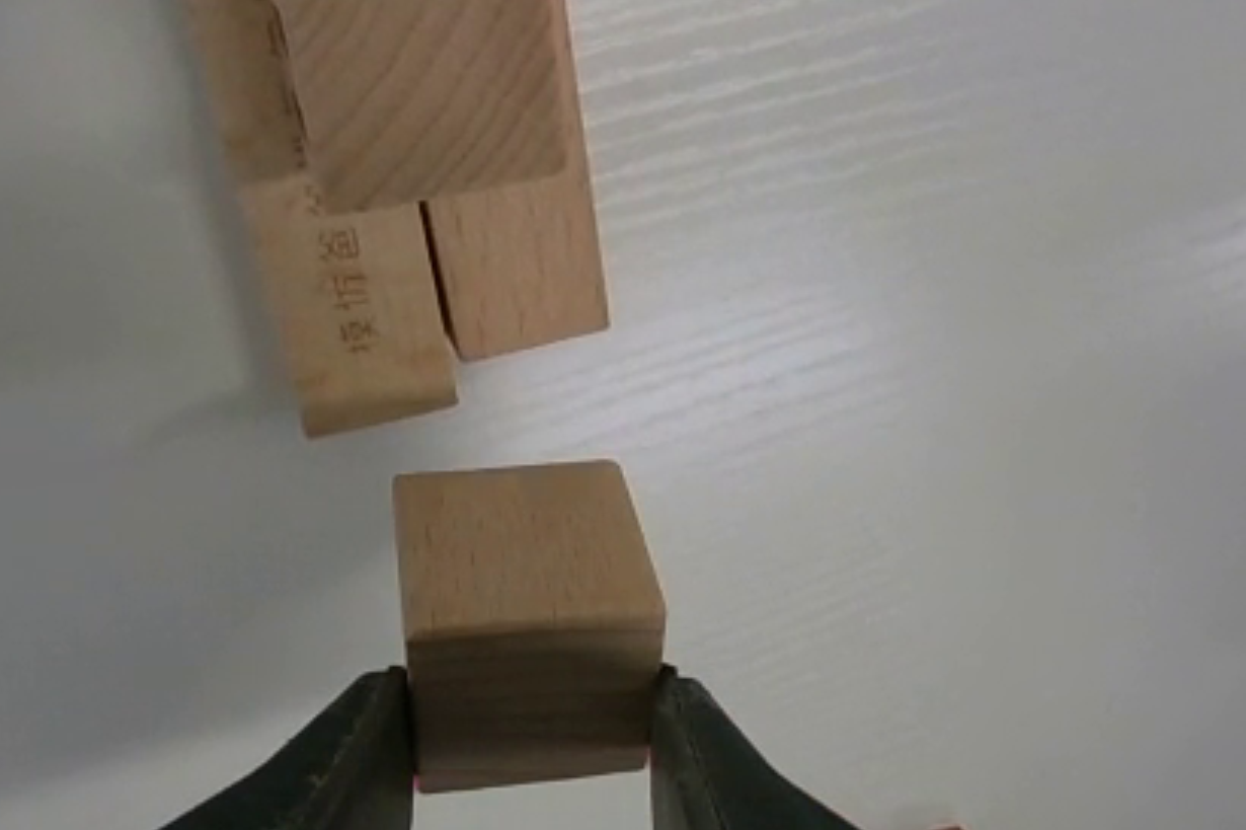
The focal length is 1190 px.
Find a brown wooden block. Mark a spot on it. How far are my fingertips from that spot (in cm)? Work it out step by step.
Where the fingertips would meet: at (528, 694), depth: about 14.9 cm
Brown wooden block: at (533, 606), depth: about 13.5 cm
Ahead = object depth - fingertip depth = 13.5 - 14.9 = -1.4 cm
Right of the fingertips: about 0.1 cm
Down from the fingertips: about -1.2 cm
Distance = sqrt(ahead^2 + right^2 + down^2) = sqrt((-1.4)^2 + 0.1^2 + (-1.2)^2) = 1.8 cm
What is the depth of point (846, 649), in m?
0.25
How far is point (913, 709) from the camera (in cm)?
26.7
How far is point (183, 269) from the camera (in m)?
0.18
